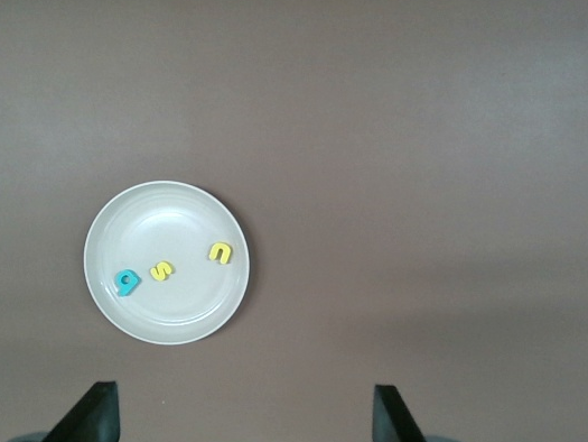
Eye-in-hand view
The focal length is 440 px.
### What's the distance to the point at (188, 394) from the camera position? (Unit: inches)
21.7 in from the camera.

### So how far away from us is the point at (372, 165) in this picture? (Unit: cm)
That's 52.9 cm.

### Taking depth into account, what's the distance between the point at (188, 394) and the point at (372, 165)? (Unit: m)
I'd say 0.373 m.

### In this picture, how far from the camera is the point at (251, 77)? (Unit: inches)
About 20.3 in from the camera.

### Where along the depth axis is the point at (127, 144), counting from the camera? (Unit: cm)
52.0 cm from the camera.

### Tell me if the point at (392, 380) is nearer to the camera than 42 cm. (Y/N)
N

